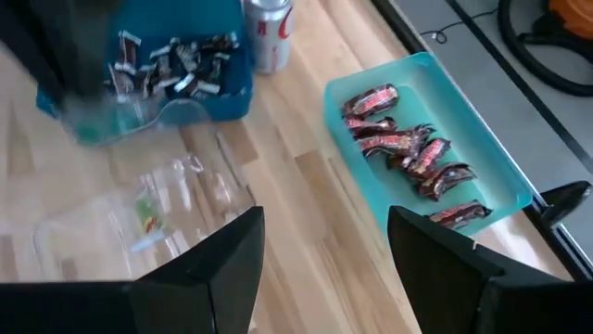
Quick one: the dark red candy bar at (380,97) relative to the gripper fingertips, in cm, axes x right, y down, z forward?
(10.6, -12.2, 34.0)
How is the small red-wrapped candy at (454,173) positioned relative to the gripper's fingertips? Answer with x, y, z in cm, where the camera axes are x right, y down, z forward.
(19.8, -1.0, 30.1)
